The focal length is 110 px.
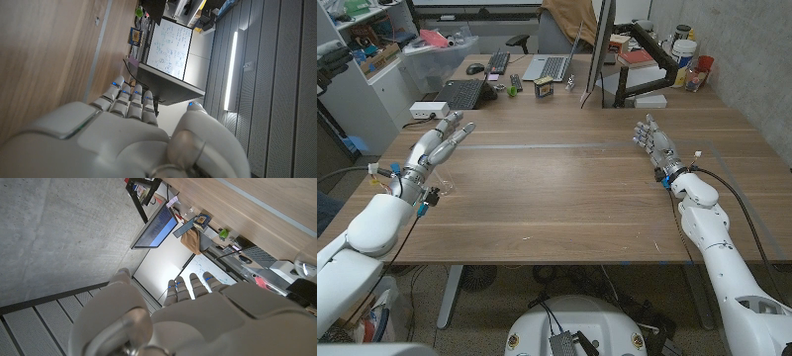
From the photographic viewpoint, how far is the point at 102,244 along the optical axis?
1431 millimetres

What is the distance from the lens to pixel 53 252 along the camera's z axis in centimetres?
103.2

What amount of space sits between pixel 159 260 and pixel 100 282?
1268 mm

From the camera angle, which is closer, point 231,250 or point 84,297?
point 231,250

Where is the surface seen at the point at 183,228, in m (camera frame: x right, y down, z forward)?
(0.236, -0.390, 1.060)

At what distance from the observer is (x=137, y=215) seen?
5.248 feet

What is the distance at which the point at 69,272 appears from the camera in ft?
4.278

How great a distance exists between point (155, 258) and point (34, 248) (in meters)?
1.912

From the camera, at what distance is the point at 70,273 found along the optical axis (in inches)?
51.89

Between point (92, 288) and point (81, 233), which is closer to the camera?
point (81, 233)

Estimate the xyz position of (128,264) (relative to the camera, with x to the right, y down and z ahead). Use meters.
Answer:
(-0.636, -0.149, 2.290)

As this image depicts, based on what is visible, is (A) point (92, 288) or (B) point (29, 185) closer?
(B) point (29, 185)

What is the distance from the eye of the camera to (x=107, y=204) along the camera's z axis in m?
1.144

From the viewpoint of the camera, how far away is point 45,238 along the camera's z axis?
0.910 meters

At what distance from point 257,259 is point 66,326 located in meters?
1.826

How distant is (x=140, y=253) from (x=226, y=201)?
6.876 ft

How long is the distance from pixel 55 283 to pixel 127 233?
106.3cm

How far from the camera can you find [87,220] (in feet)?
3.562

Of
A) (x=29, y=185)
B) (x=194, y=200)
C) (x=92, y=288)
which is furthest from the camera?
(x=92, y=288)

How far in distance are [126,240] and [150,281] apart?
3.782 feet

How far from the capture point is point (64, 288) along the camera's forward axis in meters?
1.408

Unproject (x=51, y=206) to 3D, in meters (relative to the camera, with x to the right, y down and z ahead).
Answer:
(-0.792, -0.453, 0.811)

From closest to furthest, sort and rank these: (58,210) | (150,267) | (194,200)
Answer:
(194,200) → (58,210) → (150,267)
